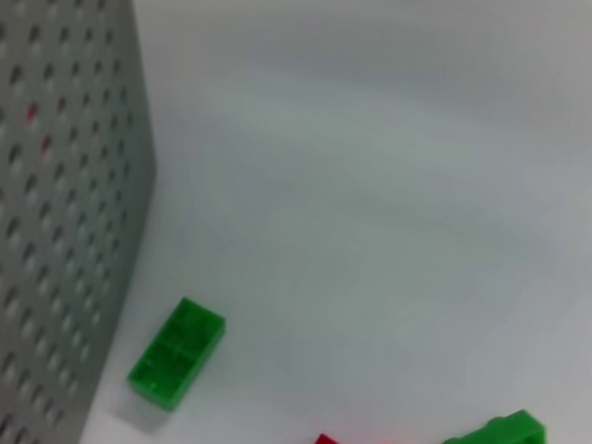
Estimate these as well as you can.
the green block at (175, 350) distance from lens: 0.220 m
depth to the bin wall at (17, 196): 0.139 m
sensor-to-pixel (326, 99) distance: 0.286 m
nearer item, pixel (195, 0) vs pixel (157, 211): pixel (157, 211)
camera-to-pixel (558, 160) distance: 0.276 m
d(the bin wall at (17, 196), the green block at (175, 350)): 0.094 m
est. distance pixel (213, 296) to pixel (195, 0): 0.136 m
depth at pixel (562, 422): 0.226 m
